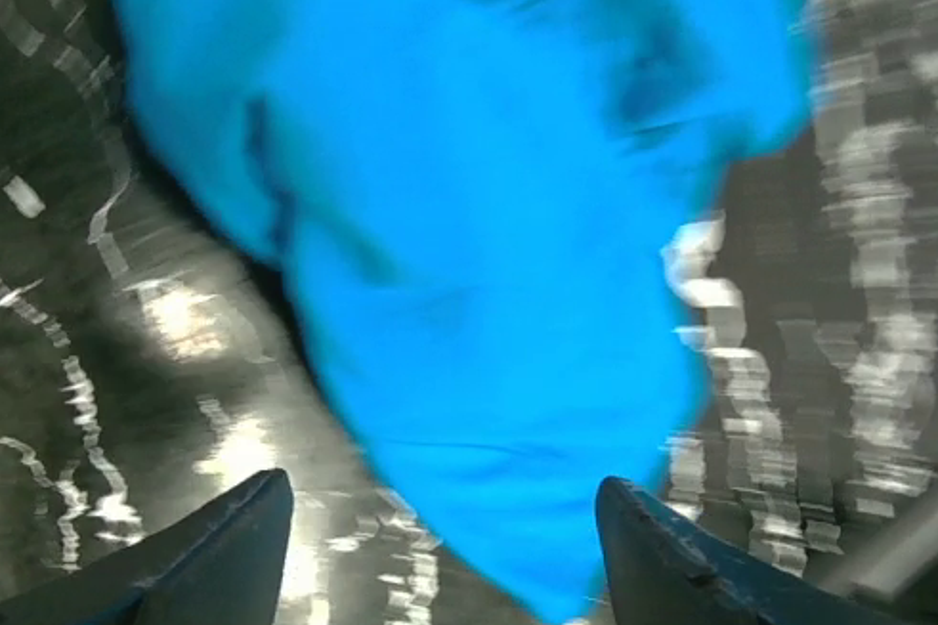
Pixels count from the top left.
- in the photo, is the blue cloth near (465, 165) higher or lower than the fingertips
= Higher
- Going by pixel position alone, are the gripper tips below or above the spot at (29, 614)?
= Above
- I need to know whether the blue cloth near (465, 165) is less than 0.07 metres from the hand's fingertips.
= No
